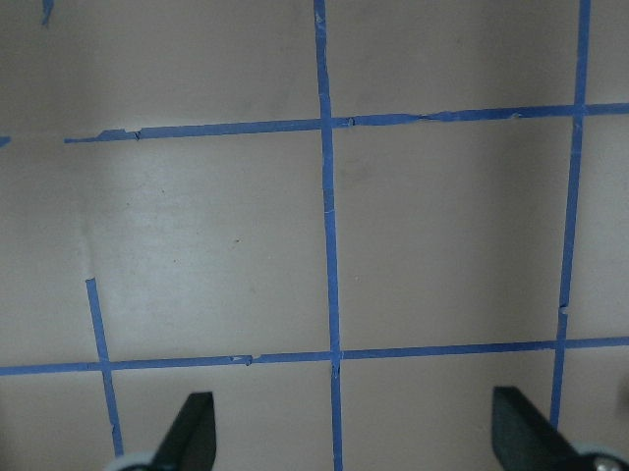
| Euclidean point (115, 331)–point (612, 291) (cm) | 51.4 |
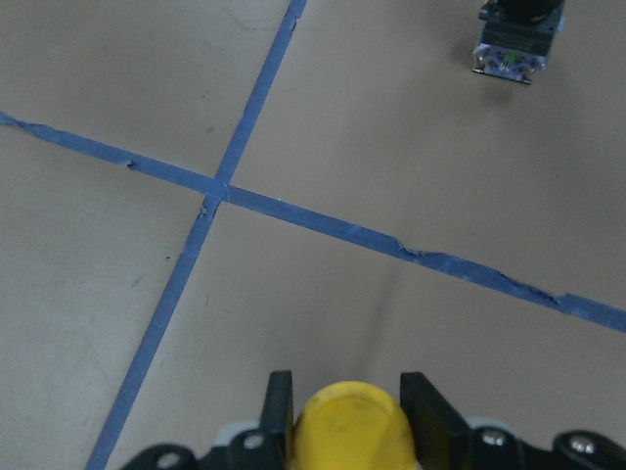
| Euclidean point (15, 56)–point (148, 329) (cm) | 21.8 |
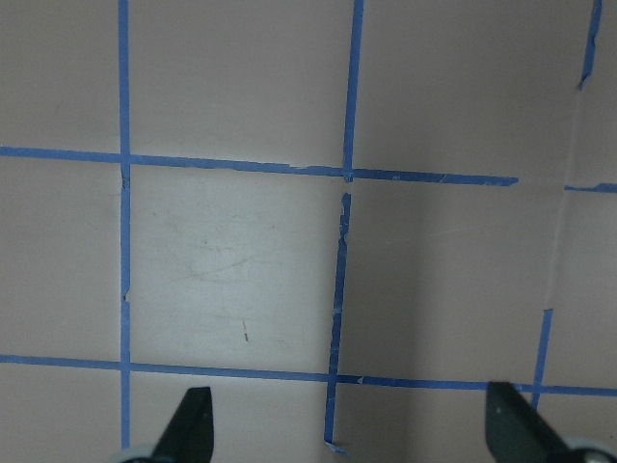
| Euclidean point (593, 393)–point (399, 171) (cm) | 35.4 |
